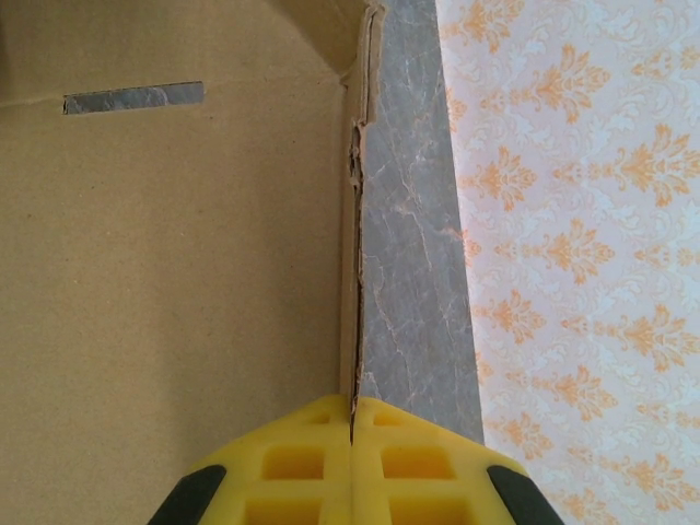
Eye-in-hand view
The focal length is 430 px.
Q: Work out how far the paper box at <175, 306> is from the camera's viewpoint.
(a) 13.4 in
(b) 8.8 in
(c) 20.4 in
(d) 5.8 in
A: d
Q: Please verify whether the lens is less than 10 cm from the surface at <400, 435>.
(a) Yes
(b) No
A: a
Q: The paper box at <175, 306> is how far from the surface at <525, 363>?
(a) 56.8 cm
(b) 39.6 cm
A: b
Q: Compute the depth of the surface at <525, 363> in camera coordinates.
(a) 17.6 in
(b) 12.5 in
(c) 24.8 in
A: a
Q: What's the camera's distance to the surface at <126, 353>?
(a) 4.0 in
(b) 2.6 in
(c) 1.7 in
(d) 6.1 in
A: d
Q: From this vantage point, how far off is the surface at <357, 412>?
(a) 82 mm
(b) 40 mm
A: a
